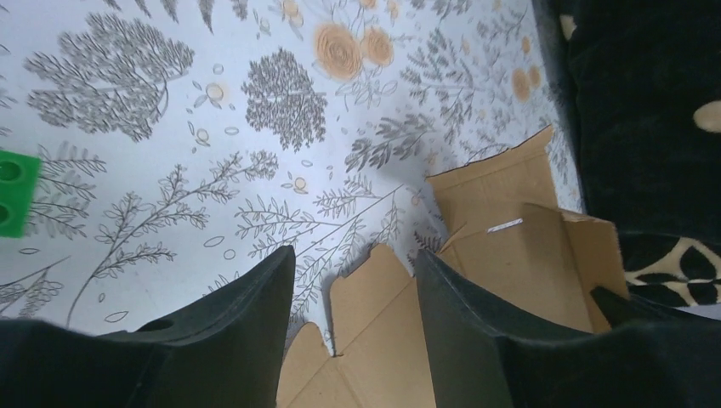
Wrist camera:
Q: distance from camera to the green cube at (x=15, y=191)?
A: 13.4 cm.
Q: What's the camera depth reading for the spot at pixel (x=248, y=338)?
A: 8.7 cm.
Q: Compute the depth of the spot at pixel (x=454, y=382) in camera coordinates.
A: 9.0 cm.
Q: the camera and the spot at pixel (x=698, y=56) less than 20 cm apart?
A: No.
